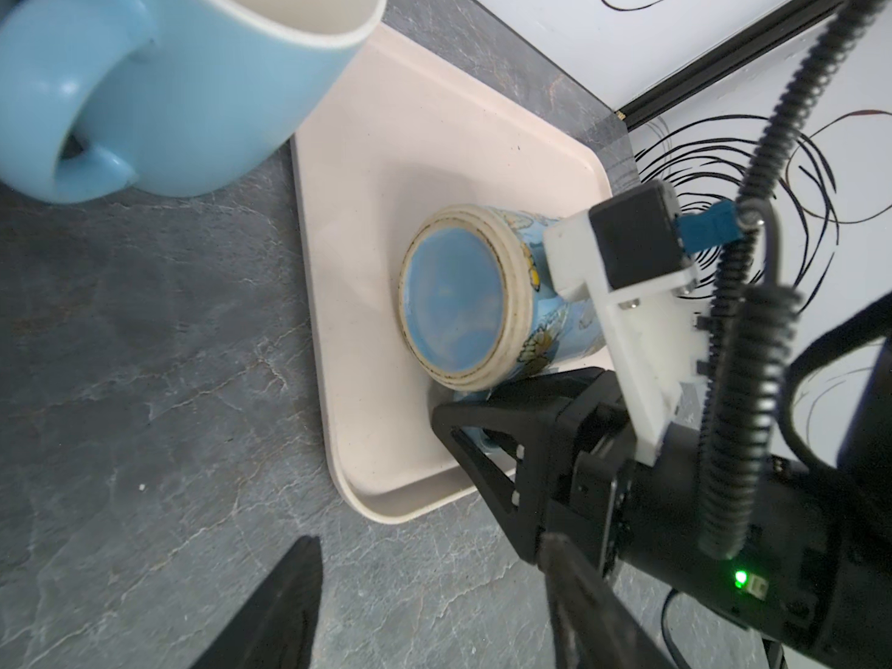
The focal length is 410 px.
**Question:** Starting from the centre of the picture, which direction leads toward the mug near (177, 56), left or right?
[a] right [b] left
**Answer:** b

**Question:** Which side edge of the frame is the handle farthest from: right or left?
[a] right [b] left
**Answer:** a

